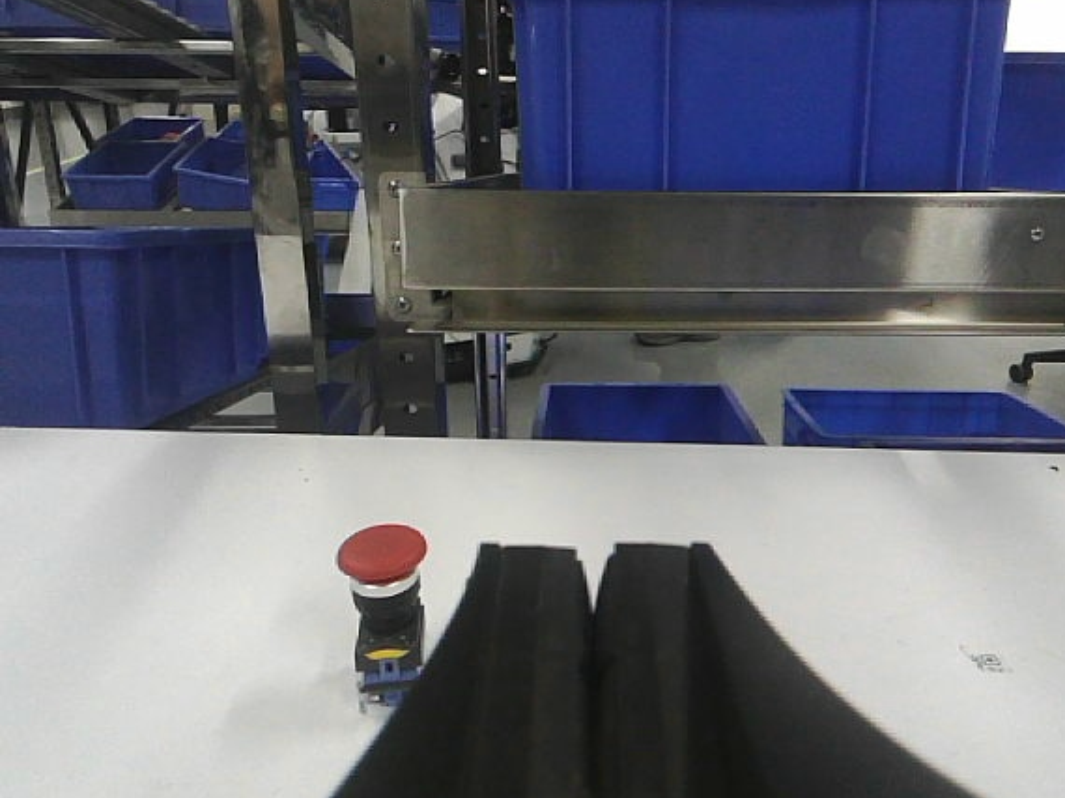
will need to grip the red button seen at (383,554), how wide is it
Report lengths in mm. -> 36
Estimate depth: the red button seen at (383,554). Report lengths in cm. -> 39.3
